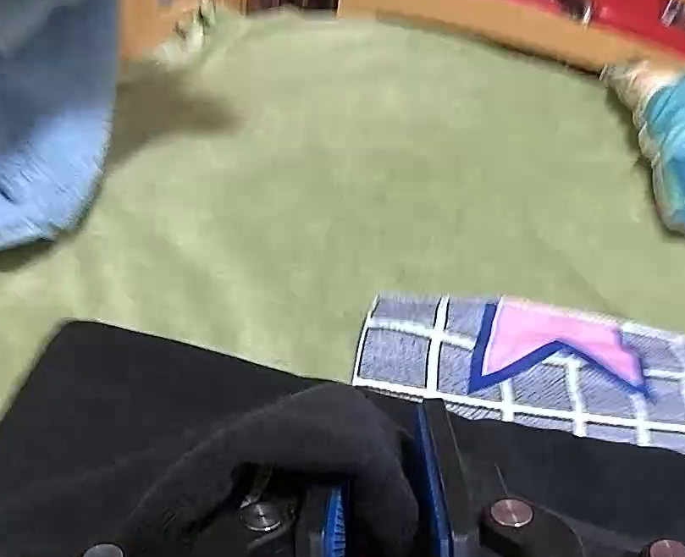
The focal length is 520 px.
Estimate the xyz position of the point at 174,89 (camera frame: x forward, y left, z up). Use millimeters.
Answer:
(526, 186, 206)

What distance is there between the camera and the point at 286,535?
7.5 centimetres

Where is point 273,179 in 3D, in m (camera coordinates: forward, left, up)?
(0.410, 0.055, 0.079)

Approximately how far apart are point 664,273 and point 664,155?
16.0 cm

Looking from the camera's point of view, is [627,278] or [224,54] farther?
[224,54]

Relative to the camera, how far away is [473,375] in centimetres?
27.5

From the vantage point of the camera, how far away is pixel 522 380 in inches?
10.80

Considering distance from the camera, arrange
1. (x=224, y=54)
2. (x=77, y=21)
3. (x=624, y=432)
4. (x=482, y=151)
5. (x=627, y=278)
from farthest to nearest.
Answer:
(x=224, y=54), (x=482, y=151), (x=627, y=278), (x=77, y=21), (x=624, y=432)

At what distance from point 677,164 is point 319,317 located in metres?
0.396

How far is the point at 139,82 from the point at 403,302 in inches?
16.58

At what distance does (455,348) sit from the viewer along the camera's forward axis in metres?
0.286

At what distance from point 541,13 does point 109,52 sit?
0.582m

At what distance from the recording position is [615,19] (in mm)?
1229

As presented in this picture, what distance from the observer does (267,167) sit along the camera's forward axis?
1.380 feet

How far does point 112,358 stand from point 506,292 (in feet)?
0.814

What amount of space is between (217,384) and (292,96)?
37.4cm

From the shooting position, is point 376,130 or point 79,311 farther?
point 376,130

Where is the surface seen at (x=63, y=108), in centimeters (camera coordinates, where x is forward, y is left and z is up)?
(31.9, 20.0, 12.0)

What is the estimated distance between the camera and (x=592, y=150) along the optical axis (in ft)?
1.687

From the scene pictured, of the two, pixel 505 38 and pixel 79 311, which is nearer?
pixel 79 311

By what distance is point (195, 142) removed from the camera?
17.34 inches

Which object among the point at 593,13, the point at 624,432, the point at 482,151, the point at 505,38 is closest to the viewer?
the point at 624,432

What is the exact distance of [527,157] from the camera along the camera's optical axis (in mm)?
484
